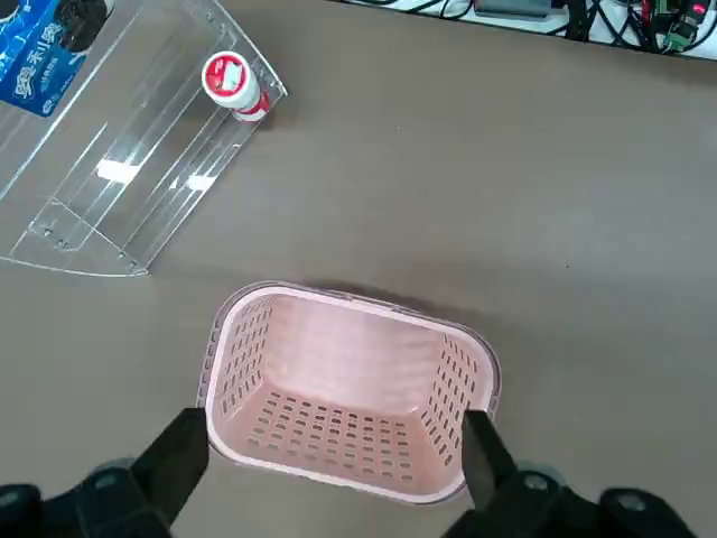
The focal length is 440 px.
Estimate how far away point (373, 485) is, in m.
0.451
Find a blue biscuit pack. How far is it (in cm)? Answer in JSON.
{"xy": [48, 36], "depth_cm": 33.9}
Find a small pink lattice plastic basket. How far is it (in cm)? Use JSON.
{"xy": [332, 387], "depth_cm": 61.2}
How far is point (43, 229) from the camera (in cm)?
57.4
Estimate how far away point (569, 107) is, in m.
0.584
